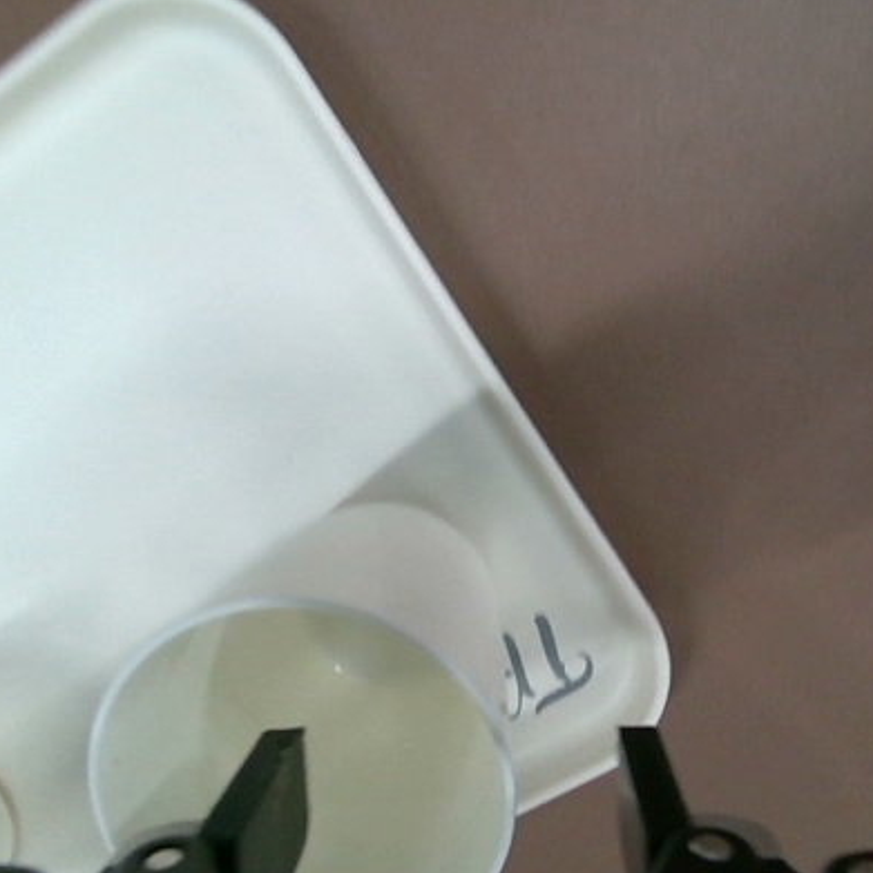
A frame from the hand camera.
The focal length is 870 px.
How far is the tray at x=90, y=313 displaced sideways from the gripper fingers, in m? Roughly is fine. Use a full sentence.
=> Relative to the jaws, the side-to-side position of the tray at x=90, y=313 is 0.09 m to the left.
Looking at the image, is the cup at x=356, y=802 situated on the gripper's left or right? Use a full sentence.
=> To bring the tool in line with the cup at x=356, y=802, nudge it left.
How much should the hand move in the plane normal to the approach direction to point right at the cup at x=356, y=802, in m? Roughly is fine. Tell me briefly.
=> Go 0.02 m to the left and 0.02 m down.
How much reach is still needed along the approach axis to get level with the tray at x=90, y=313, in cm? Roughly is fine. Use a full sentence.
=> For the fingertips to be even with the tray at x=90, y=313, the arm must advance 6 cm.
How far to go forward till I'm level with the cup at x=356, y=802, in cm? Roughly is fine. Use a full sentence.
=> To be level with the cup at x=356, y=802, the gripper must still advance 3 cm.
